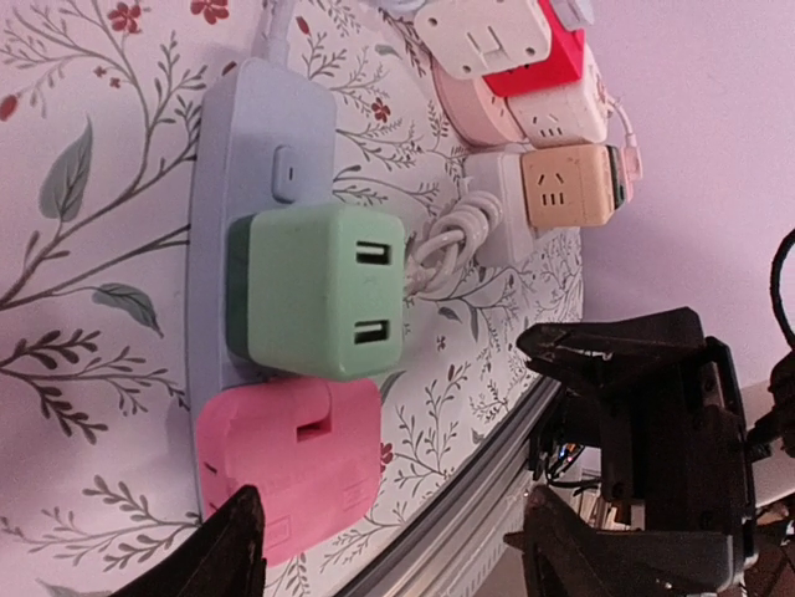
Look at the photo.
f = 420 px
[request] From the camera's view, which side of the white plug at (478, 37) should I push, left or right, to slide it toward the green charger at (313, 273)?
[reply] right
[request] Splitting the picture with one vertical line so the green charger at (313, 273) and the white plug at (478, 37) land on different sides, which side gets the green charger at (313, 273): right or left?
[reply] left
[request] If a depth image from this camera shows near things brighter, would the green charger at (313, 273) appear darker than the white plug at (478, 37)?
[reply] no
